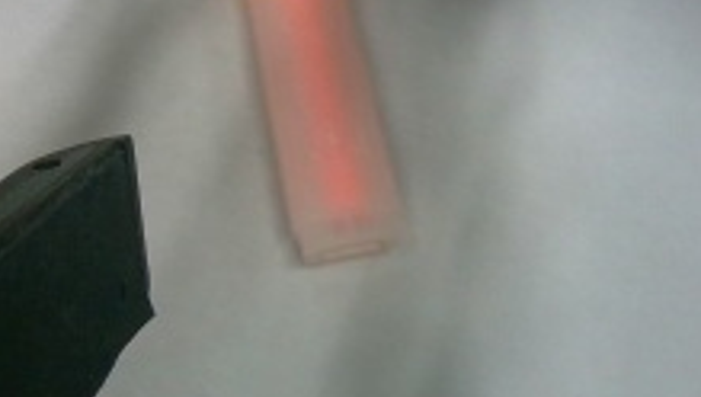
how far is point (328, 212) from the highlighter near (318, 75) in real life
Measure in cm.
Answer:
4 centimeters
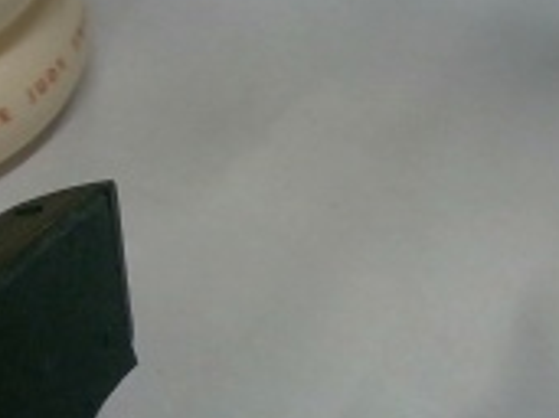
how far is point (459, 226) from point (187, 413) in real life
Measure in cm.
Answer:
8 centimeters
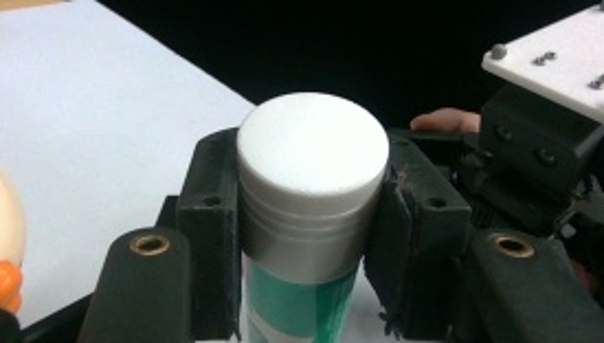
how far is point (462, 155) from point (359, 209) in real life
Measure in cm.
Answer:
16 centimeters
